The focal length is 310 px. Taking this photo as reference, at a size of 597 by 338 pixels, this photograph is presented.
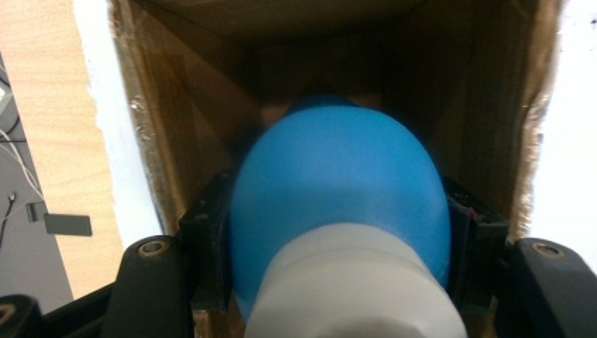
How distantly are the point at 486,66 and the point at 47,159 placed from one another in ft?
1.15

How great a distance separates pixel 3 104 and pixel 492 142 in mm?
1368

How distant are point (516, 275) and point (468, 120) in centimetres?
5.8

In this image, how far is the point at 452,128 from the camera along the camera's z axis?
0.12 meters

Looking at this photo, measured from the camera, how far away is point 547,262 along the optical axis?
61mm

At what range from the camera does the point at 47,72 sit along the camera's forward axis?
0.26 m

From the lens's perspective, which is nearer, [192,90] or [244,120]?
[192,90]

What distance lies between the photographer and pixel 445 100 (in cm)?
12.1

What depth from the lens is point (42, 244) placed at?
1120 mm

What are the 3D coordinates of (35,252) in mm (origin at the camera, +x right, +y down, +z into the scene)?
(-981, 310, 1132)

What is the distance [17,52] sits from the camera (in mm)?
256

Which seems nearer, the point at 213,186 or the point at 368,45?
the point at 213,186

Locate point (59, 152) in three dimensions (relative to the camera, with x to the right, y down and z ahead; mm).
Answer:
(-220, -16, 280)

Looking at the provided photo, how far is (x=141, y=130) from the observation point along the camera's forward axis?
3.19 inches

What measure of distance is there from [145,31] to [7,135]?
51.82 inches

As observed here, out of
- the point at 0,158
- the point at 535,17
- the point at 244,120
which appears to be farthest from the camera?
the point at 0,158

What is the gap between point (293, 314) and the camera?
0.05 meters

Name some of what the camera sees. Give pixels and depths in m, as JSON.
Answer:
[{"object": "white cap", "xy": [352, 289], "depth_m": 0.048}, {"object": "box", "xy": [176, 120], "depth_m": 0.095}, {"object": "blue bottle", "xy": [338, 190], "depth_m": 0.069}]
